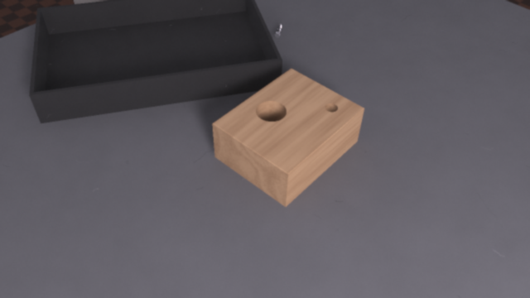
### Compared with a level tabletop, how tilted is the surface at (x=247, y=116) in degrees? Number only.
0

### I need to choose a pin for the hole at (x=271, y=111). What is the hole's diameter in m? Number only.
0.027

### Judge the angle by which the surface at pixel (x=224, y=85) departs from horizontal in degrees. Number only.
90

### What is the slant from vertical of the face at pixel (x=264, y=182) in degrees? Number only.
0

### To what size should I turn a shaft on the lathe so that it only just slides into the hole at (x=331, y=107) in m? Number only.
0.011

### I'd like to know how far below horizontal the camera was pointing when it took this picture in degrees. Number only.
46

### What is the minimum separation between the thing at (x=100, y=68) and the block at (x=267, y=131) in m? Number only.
0.022

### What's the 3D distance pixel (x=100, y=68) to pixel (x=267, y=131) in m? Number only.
0.221

